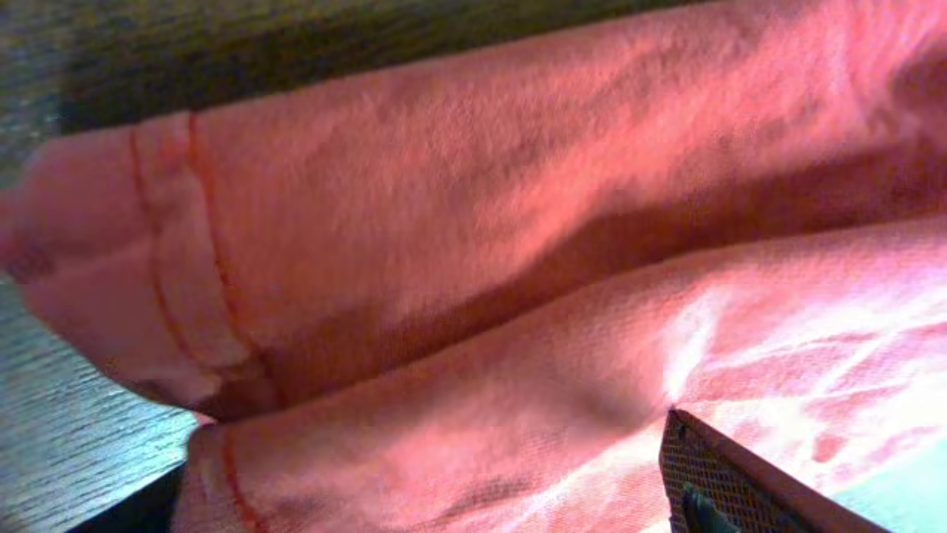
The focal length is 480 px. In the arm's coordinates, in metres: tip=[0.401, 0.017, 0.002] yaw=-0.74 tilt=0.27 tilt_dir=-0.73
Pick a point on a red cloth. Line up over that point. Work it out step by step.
Red cloth: pixel (422, 264)
Spot straight below the gripper: (469, 437)
Error right in the picture: about -0.006 m
Error up in the picture: about 0.035 m
Picture right, in the arm's axes = (cos(yaw), sin(yaw)) = (cos(-0.74), sin(-0.74)) = (0.738, -0.674)
Picture up, in the arm's axes = (-sin(yaw), cos(yaw)) = (0.674, 0.738)
Move = error right * picture right + error up * picture up = -0.006 * (0.738, -0.674) + 0.035 * (0.674, 0.738) = (0.019, 0.030) m
Target = tip + move = (0.401, 0.017) + (0.019, 0.030) = (0.420, 0.047) m
Distance to move = sqrt(0.019^2 + 0.030^2) = 0.036 m
Lined up before the move (within 0.02 m)? 0.036 >= 0.02, so no
